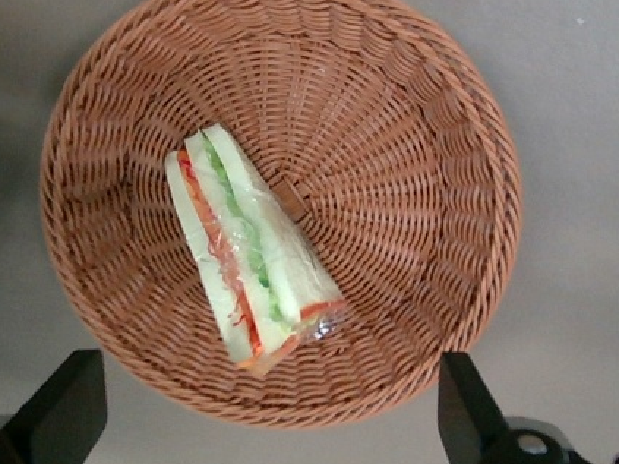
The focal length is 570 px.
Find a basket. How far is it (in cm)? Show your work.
Location: (362, 111)
Edges: (41, 196), (520, 196)
Apparent size = 520 - 41 = 479 px
Physical size: about 29.0 cm
Distance = focal length * physical size / apparent size = 570 * 29.0 / 479 = 34.5 cm
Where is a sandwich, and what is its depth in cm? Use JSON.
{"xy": [274, 297], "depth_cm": 29.3}
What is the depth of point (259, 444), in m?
0.450
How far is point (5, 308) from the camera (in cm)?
43.5
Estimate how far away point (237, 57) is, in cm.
36.1
